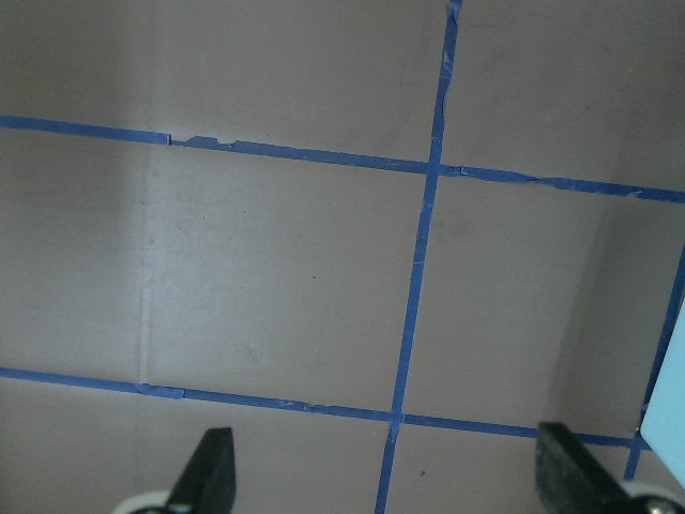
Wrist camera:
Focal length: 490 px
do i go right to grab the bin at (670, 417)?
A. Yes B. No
A
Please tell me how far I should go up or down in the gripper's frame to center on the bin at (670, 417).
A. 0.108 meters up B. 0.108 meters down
B
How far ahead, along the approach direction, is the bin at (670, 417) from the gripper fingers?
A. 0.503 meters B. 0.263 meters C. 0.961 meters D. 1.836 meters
B
